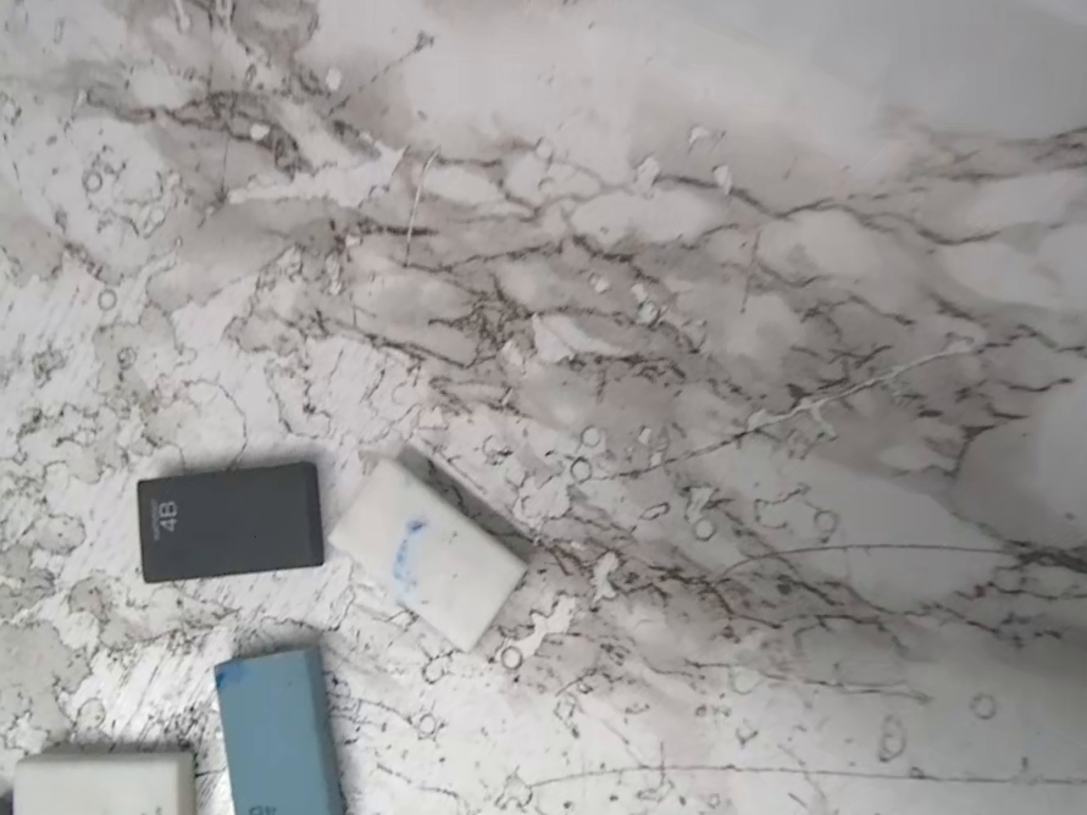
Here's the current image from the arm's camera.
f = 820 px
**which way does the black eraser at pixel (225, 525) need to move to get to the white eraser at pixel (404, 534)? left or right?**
right

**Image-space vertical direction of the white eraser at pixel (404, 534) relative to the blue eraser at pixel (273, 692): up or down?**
up

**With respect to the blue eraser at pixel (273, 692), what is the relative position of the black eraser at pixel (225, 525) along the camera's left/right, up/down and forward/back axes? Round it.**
1 centimetre to the left, 4 centimetres up and 0 centimetres forward

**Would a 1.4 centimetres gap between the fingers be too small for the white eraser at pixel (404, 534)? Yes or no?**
yes

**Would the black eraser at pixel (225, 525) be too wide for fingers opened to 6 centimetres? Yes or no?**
no

